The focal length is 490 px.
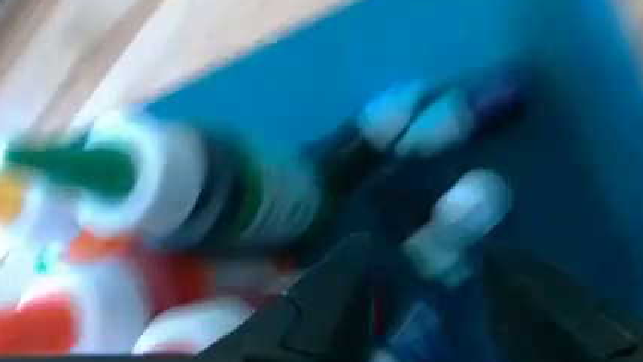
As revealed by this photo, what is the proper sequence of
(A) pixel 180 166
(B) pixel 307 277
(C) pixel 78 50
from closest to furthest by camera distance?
(B) pixel 307 277, (A) pixel 180 166, (C) pixel 78 50

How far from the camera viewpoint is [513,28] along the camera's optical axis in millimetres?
155

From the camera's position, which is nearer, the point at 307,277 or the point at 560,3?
the point at 307,277

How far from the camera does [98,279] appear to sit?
124 millimetres

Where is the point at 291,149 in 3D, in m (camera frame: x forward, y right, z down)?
(0.193, -0.011, -0.012)

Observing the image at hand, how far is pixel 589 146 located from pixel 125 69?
22.1cm

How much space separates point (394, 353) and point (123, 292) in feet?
0.308

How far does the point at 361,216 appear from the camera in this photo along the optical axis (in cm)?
19.4

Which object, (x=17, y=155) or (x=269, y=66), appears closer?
(x=17, y=155)

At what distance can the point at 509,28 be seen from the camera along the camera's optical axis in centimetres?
15.6

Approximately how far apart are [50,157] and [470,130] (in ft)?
0.423

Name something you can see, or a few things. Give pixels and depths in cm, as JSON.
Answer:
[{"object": "white-capped bottle", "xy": [417, 330], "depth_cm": 17.8}]

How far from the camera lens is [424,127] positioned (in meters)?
0.180

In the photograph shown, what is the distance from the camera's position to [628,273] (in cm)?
15.3

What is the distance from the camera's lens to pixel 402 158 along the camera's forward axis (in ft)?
0.613

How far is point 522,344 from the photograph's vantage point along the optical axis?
7.8cm

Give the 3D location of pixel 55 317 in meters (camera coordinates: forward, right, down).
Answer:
(0.118, -0.058, 0.030)
